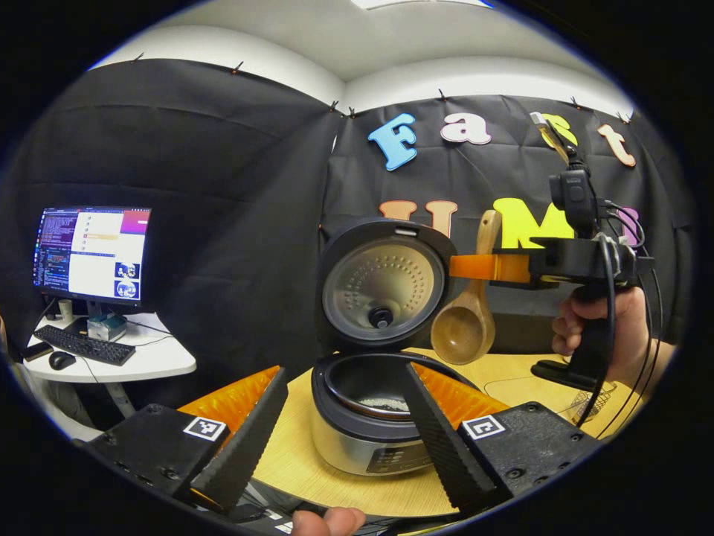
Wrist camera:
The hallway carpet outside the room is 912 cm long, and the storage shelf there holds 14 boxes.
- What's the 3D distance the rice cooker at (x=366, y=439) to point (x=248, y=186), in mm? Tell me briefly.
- ~925 mm
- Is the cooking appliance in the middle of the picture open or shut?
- Open
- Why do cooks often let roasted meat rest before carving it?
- Resting helps the meat keep more of its juices when it is cut.
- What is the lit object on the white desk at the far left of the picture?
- A computer monitor
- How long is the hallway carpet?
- The hallway carpet is 912 cm long.
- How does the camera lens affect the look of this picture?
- It gives a wide, curved fisheye view with dark edges around it.
